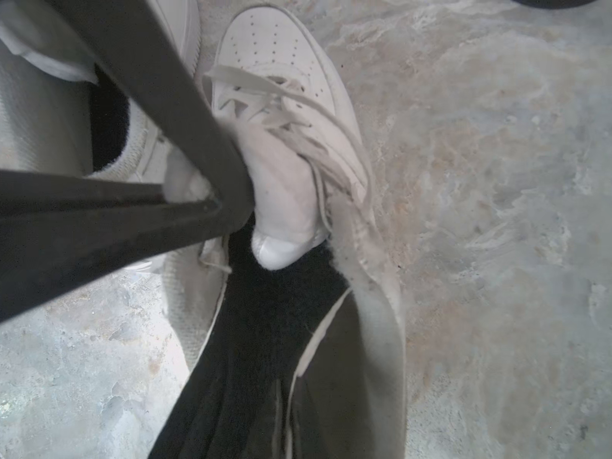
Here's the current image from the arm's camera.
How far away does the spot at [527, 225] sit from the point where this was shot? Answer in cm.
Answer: 19.8 cm
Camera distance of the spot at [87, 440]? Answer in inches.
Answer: 7.1 in
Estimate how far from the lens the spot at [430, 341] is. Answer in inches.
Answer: 7.3 in
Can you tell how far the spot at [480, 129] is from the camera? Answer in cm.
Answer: 21.4 cm
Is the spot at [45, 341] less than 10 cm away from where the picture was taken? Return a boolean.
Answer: False
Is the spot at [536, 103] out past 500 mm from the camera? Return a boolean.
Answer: False
